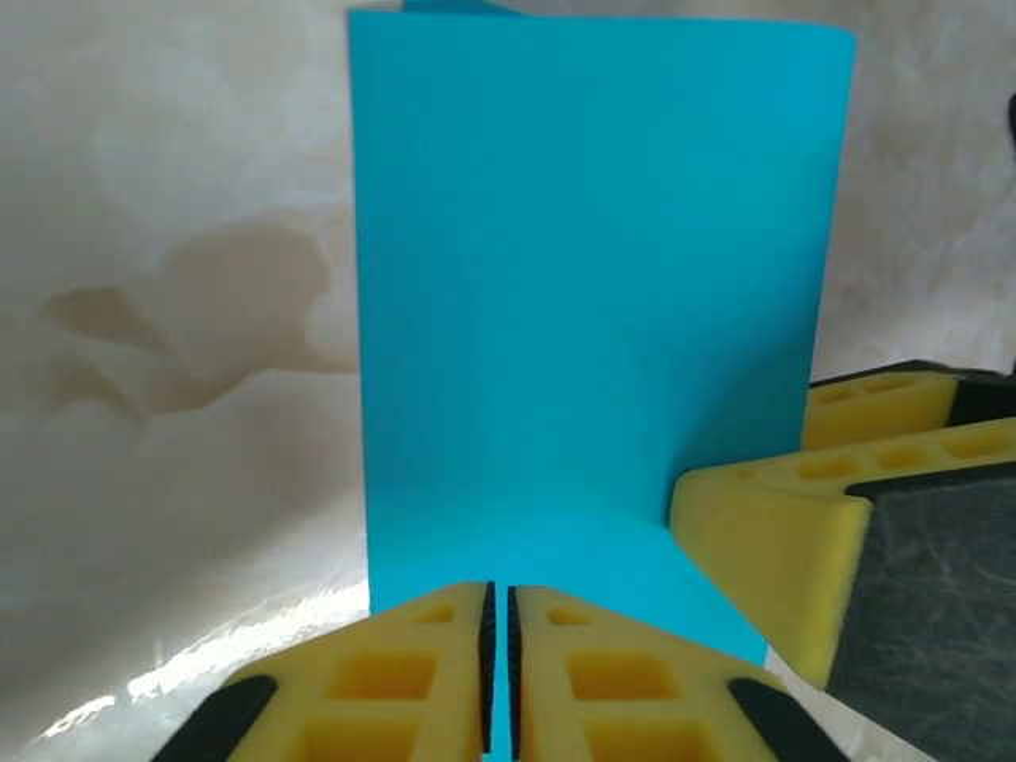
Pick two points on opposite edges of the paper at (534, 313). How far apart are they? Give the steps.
Real size ≈ 9.2 cm
Edge pixels: (359, 293), (811, 347)
Apparent size = √((811 - 359)² + (347 - 293)²) = 455 px
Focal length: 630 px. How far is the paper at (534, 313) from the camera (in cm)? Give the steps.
Distance = focal length × real size / apparent size = 630 × 9.2 / 455 = 12.7 cm
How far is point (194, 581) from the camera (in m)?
0.100
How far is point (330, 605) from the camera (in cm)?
11.4
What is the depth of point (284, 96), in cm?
10.0
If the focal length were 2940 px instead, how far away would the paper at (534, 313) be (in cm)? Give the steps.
Distance = focal length × real size / apparent size = 2940 × 9.2 / 455 = 59.4 cm
